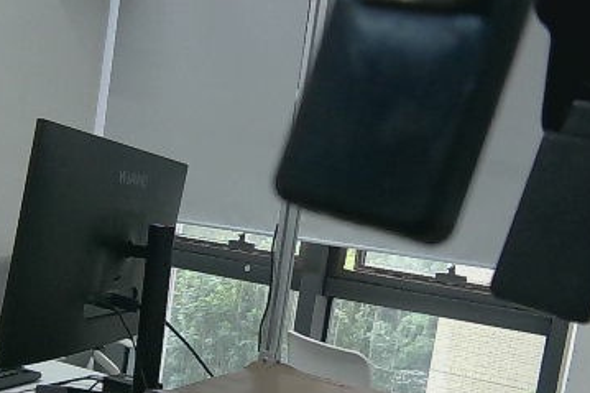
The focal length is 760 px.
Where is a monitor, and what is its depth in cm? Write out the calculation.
Pixel: (89, 268)
Endpoints: (78, 353), (117, 143)
Apparent size = sqrt((117 - 78)^2 + (353 - 143)^2) = 214 px
True size ≈ 31.5 cm
Depth = focal length * true size / apparent size = 760 * 31.5 / 214 = 111.9 cm
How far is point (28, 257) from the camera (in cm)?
95.4
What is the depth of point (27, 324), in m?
0.993
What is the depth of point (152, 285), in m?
1.167
